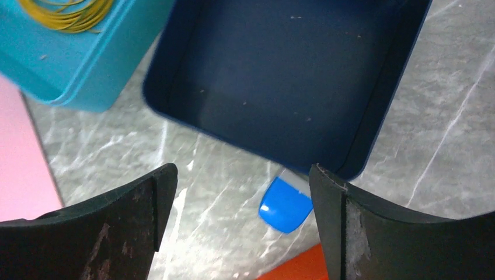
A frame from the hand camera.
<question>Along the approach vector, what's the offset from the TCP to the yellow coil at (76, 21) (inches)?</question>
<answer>6.5in</answer>
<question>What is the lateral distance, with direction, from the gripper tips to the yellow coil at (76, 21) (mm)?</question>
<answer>168mm left</answer>
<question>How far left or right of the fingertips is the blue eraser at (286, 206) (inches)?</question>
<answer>1.4in right</answer>
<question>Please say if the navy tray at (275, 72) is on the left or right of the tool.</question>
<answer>right</answer>
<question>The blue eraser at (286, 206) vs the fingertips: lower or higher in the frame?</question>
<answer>lower</answer>
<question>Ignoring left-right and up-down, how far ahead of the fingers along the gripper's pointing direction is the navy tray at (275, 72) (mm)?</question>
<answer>126mm</answer>
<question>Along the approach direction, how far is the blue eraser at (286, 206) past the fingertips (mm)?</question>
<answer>17mm</answer>
